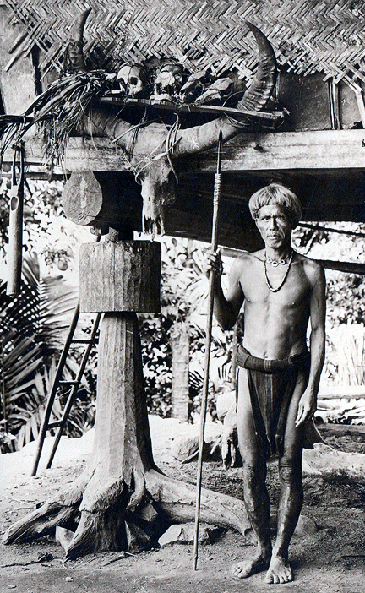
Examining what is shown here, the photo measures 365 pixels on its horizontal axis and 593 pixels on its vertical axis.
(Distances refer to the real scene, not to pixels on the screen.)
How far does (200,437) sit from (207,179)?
1.63m

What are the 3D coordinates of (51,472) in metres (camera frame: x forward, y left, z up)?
(5.91, 1.10, -1.47)

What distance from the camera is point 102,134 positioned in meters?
4.17

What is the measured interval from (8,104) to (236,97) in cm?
146

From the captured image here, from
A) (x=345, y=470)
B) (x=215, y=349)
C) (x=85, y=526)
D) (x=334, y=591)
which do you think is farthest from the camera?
(x=215, y=349)

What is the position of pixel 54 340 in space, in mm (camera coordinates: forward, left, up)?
(7863, 1421, -492)

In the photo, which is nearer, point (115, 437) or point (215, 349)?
point (115, 437)

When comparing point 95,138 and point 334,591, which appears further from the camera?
point 95,138

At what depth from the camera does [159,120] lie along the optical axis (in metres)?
4.07

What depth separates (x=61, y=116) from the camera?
13.5 feet

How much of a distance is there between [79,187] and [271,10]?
1466 mm

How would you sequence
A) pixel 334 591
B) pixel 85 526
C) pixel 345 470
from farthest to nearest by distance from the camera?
pixel 345 470, pixel 85 526, pixel 334 591

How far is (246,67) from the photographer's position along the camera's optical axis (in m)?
3.86

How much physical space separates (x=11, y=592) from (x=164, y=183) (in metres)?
2.38

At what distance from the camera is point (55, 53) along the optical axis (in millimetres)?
4219

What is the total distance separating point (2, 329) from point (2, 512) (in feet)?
8.57

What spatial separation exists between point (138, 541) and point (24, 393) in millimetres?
3795

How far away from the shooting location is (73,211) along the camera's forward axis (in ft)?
14.0

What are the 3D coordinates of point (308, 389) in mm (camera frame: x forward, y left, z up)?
(3650, -651, -481)

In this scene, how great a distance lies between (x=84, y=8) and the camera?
13.8 feet

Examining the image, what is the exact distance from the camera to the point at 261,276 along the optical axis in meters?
3.75

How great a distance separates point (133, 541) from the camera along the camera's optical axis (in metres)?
4.18

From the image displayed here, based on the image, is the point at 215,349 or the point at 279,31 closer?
the point at 279,31
